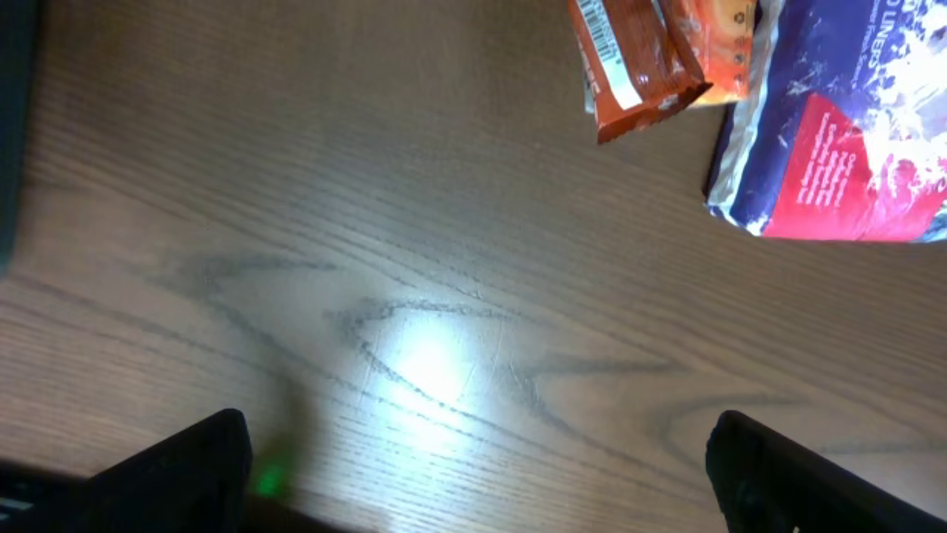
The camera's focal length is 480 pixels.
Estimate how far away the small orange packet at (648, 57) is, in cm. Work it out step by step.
Actual size ~ 4.3 cm
Edges: (586, 71), (690, 49)
Apparent size = sqrt((690 - 586)**2 + (71 - 49)**2) = 106 px
Distance = focal length * actual size / apparent size = 480 * 4.3 / 106 = 19.5 cm
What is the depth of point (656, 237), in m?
0.273
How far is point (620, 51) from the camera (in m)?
0.200
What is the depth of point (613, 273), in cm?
28.0
